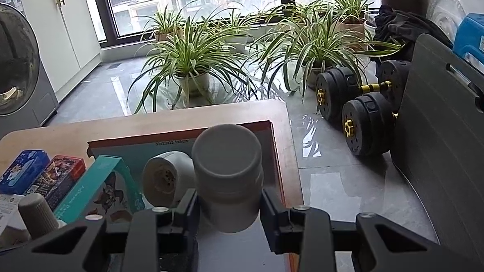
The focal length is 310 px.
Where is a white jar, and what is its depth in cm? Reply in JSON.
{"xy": [228, 176], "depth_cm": 10.6}
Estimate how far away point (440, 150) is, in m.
0.56
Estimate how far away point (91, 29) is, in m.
1.79
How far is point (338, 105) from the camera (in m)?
0.93
